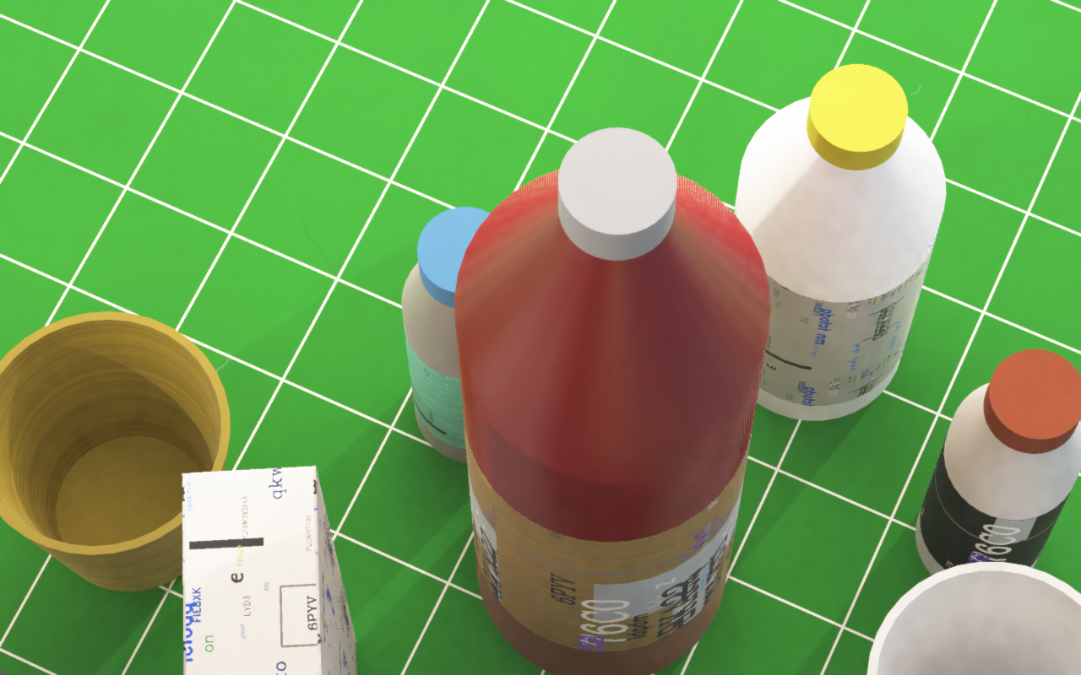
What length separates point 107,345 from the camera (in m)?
0.98

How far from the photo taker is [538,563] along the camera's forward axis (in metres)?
0.89

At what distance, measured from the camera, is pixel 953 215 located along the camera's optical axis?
1.06m

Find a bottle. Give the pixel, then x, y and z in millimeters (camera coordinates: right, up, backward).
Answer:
(608, 405), at (18, -18, -772)

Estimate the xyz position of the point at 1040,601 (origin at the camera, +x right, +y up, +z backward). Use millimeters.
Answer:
(161, -85, -932)

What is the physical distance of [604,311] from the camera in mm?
752

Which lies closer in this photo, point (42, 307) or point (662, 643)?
point (662, 643)

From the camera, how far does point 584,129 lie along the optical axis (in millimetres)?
1080

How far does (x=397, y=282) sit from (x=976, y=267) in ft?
0.70

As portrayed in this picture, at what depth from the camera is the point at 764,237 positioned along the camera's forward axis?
3.024ft

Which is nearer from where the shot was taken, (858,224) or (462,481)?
(858,224)

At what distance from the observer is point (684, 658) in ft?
3.28

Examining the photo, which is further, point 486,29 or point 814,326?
point 486,29

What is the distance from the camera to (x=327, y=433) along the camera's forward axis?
1034mm

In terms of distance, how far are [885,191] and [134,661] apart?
31.2 cm

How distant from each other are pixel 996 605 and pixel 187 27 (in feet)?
1.26

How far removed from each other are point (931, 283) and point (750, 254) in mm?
272

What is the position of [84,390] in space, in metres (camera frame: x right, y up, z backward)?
(-0.158, -0.018, -0.997)
